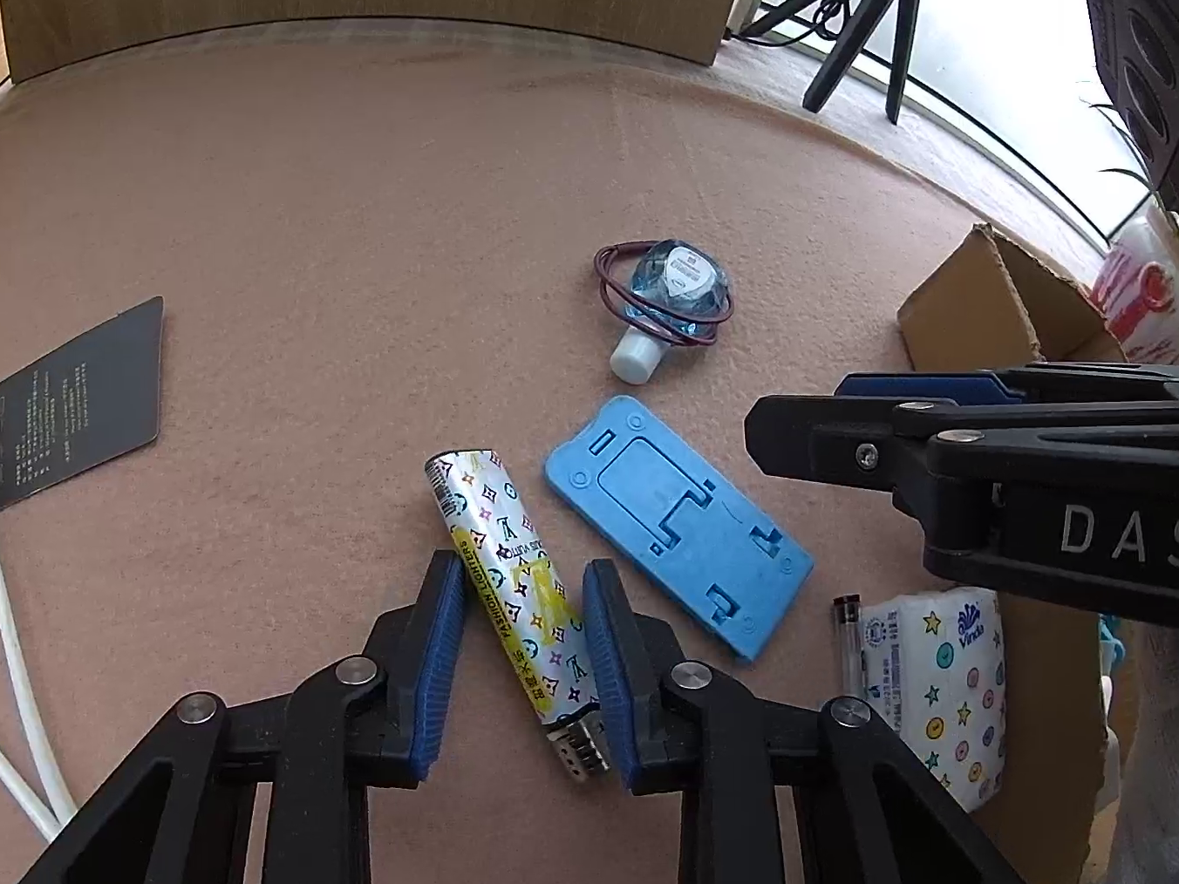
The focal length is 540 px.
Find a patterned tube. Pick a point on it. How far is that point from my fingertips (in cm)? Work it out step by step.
Where the fingertips would meet: pixel (522, 567), depth ≈ 13.1 cm
Patterned tube: pixel (532, 615), depth ≈ 11.3 cm
Ahead = object depth - fingertip depth = 11.3 - 13.1 = -1.8 cm
Right of the fingertips ≈ 0.2 cm
Down from the fingertips ≈ 0.7 cm
Total distance = √(ahead² + right² + down²) = √((-1.8)² + 0.2² + 0.7²) = 1.9 cm
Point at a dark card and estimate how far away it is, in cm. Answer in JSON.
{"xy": [82, 406], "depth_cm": 12.5}
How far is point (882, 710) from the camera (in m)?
0.11
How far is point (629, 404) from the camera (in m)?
0.15
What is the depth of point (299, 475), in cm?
13.1
